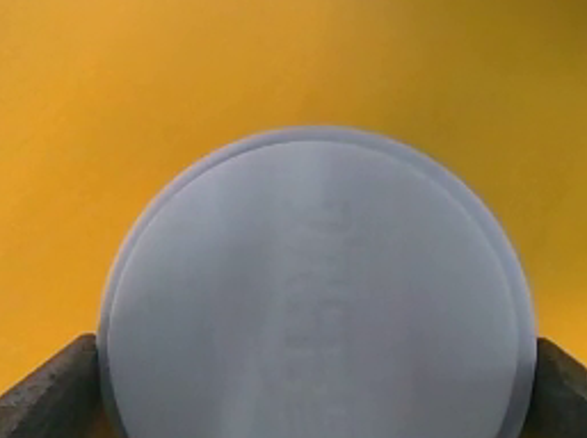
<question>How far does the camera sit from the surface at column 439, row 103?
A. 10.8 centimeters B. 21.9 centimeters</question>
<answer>B</answer>
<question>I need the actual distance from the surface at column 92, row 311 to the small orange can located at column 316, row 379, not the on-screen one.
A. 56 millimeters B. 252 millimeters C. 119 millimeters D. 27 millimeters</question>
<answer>C</answer>
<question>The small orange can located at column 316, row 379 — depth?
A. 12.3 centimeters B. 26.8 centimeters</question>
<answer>A</answer>
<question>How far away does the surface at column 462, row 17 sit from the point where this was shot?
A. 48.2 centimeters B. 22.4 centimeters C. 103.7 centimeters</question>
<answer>B</answer>
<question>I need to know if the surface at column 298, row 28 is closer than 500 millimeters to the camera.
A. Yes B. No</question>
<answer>A</answer>
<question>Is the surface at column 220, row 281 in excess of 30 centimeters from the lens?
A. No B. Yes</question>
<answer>A</answer>
